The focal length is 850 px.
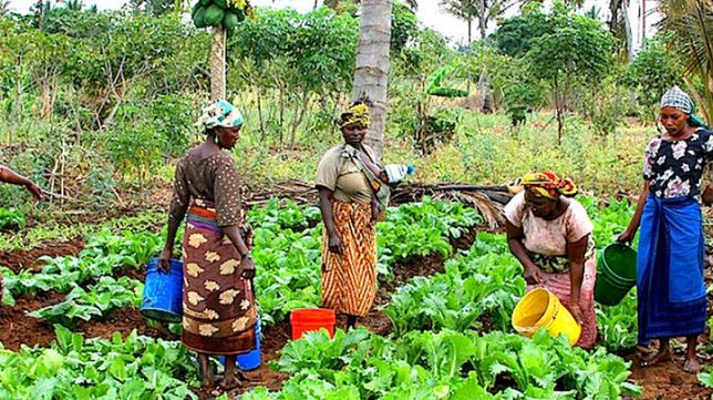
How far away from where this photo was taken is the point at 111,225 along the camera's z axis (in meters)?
9.20

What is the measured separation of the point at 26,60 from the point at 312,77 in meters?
5.24

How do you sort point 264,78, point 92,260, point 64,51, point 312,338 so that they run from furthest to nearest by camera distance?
point 264,78, point 64,51, point 92,260, point 312,338

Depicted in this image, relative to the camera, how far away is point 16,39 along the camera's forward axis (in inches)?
437

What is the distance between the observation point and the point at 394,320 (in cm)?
555

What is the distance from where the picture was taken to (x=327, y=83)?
16.0m

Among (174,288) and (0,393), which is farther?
(174,288)

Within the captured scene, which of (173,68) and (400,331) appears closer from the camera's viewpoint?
(400,331)

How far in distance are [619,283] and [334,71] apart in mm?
10852

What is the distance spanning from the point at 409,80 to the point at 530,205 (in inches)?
510

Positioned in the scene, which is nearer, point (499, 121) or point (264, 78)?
point (264, 78)

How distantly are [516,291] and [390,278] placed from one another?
1.73m

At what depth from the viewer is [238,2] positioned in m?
9.66

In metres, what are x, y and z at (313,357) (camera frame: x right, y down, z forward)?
(-0.22, 0.80, 4.35)

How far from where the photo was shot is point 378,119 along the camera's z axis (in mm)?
8617

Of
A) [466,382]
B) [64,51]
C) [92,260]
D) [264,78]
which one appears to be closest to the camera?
[466,382]

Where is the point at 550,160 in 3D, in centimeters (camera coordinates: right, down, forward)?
(302, -62, 1322)

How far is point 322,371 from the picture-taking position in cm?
418

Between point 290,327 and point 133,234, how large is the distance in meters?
2.86

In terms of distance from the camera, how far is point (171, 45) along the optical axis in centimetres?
1377

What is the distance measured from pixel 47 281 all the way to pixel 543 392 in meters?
3.88

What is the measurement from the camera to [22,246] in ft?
26.7

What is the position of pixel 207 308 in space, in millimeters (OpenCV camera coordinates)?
(-795, 580, 4547)
